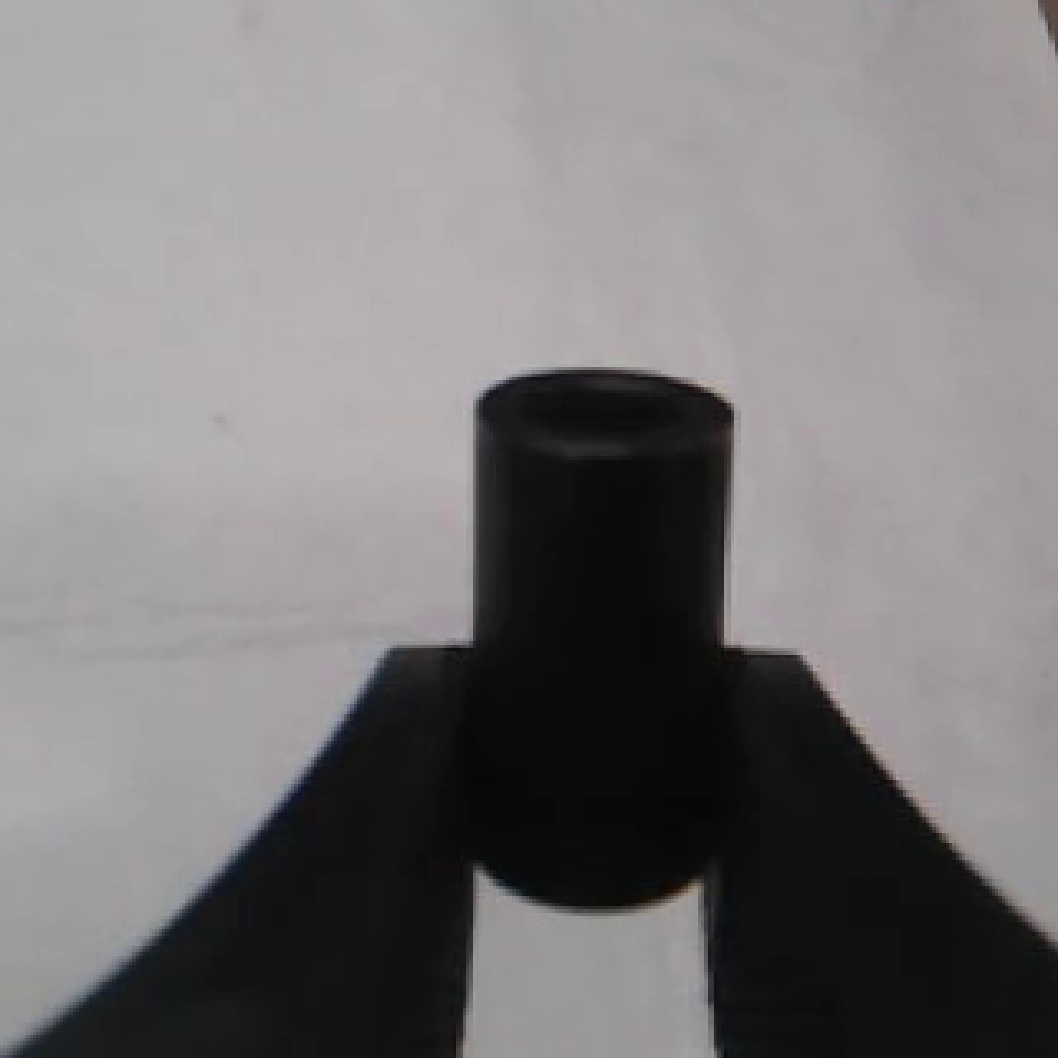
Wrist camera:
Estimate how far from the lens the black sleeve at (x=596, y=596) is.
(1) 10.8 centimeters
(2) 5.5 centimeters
1
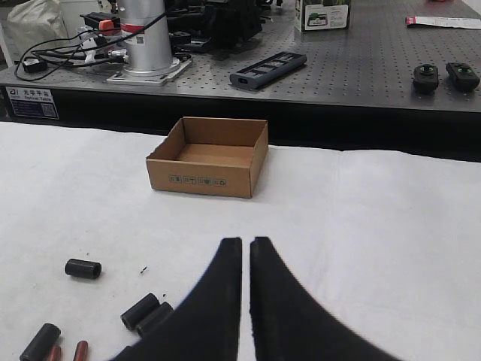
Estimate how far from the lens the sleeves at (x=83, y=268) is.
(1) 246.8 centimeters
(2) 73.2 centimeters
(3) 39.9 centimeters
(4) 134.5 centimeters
3
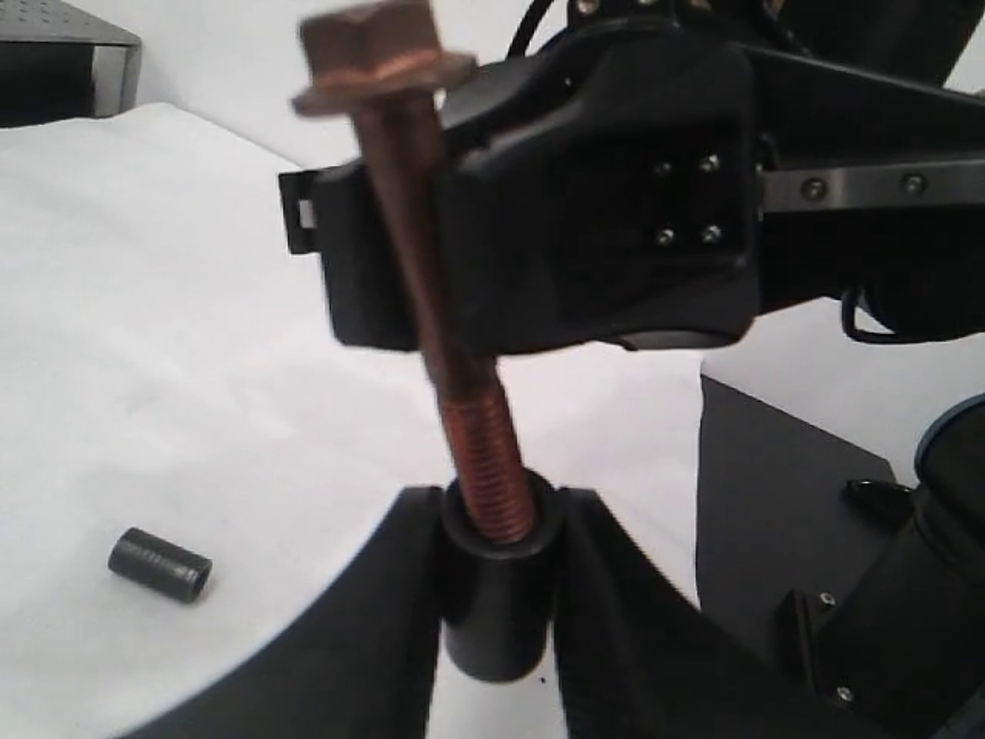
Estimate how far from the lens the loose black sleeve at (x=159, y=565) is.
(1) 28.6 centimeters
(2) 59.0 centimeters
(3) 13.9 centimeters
1
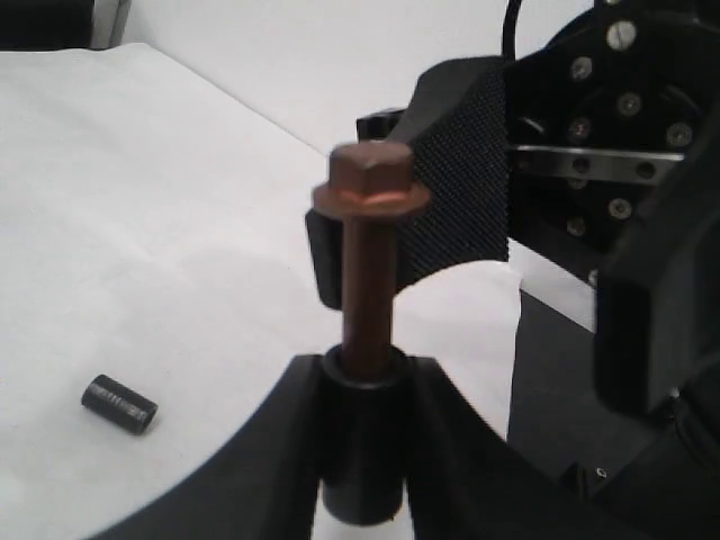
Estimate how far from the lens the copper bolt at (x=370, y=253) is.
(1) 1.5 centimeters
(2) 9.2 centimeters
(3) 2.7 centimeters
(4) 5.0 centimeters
2
